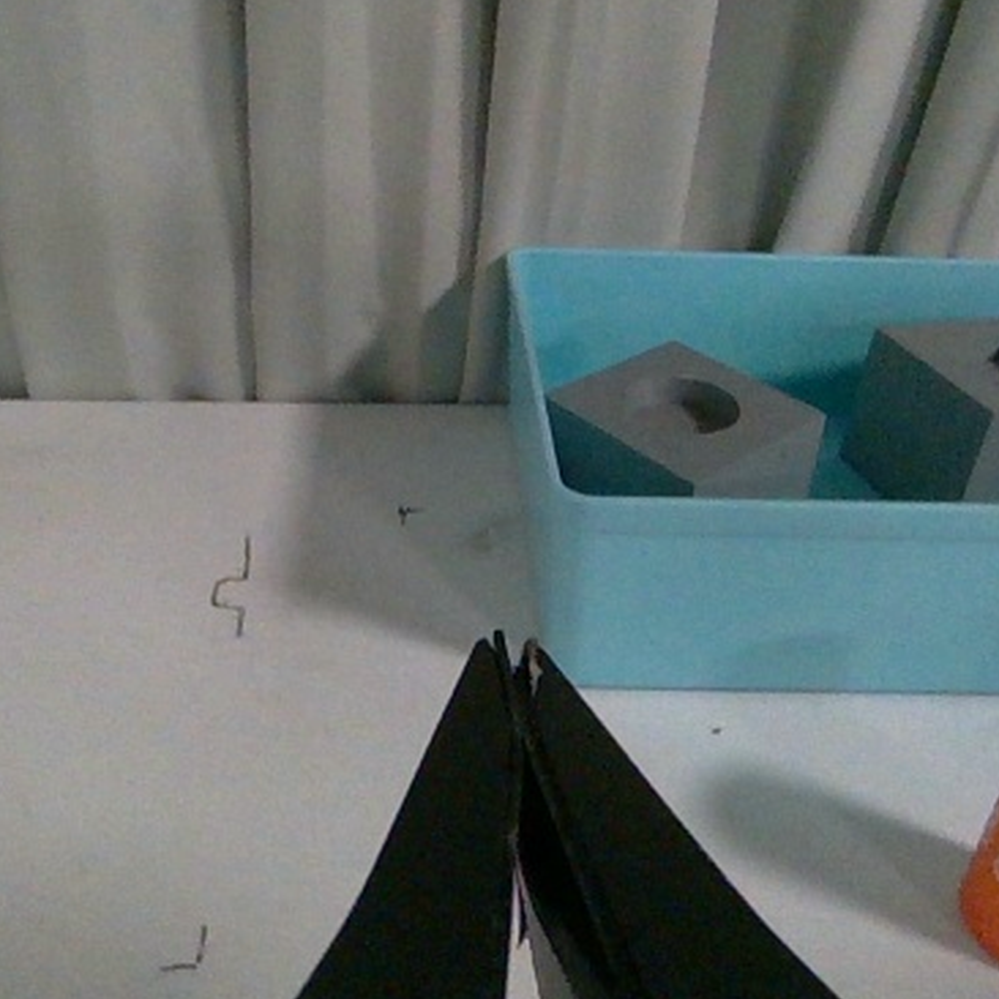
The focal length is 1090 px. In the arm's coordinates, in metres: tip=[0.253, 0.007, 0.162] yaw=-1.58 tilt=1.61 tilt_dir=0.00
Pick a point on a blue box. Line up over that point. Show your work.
Blue box: at (893, 596)
Where the gripper would land: below the image
Gap right in the image ≈ 0.196 m
Gap up in the image ≈ 0.262 m
Image right, in the arm's axes = (cos(yaw), sin(yaw)) = (cos(-1.58), sin(-1.58)) = (-0.009, -1.000)
Image up, in the arm's axes = (-sin(yaw), cos(yaw)) = (1.000, -0.009)
Move = gap right * image right + gap up * image up = 0.196 * (-0.009, -1.000) + 0.262 * (1.000, -0.009) = (0.260, -0.198) m
New position = tip + move = (0.253, 0.007) + (0.260, -0.198) = (0.513, -0.191) m
Distance to move = sqrt(0.260^2 + (-0.198)^2) = 0.327 m
Lined up to begin with (within 0.02 m)? 0.327 >= 0.02, so no
